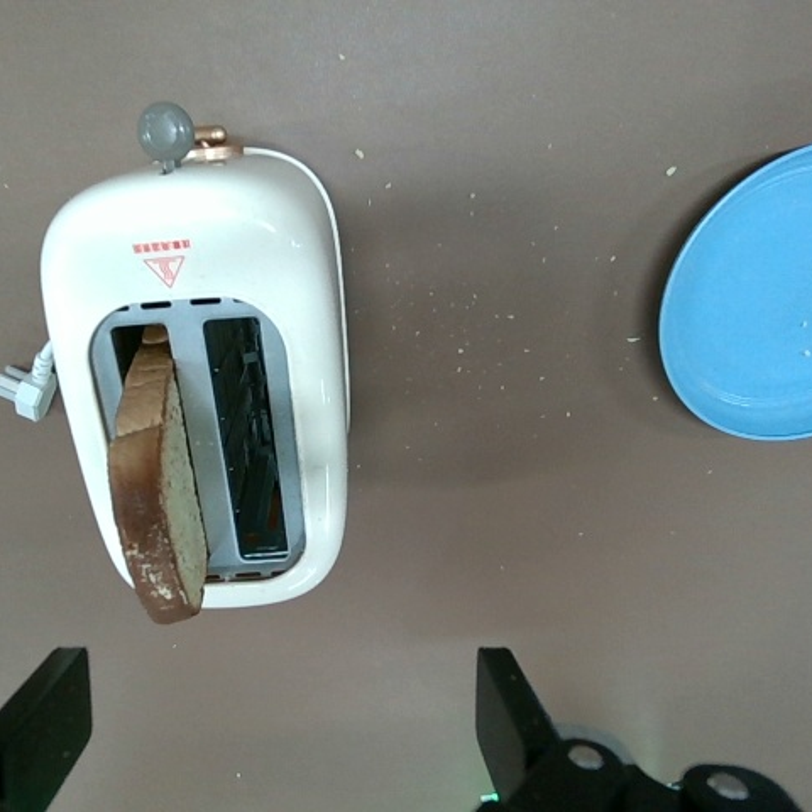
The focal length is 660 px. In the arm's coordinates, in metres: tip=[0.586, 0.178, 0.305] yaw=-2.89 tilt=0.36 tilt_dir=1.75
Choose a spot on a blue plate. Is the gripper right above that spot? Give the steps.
Blue plate: at (763, 296)
Going straight down, the gripper lands at: (311, 406)
Gap right in the image ≈ 0.297 m
Gap up in the image ≈ 0.004 m
Image right, in the arm's axes = (cos(yaw), sin(yaw)) = (cos(-2.89), sin(-2.89)) = (-0.969, -0.249)
Image up, in the arm's axes = (-sin(yaw), cos(yaw)) = (0.249, -0.969)
Move = gap right × image right + gap up × image up = 0.297 × (-0.969, -0.249) + 0.004 × (0.249, -0.969) = (-0.287, -0.078) m
Target = tip + move = (0.586, 0.178) + (-0.287, -0.078) = (0.299, 0.100) m
Distance to move = √((-0.287)² + (-0.078)²) = 0.297 m
Lined up (within 0.02 m)? 0.297 ≥ 0.02, so no
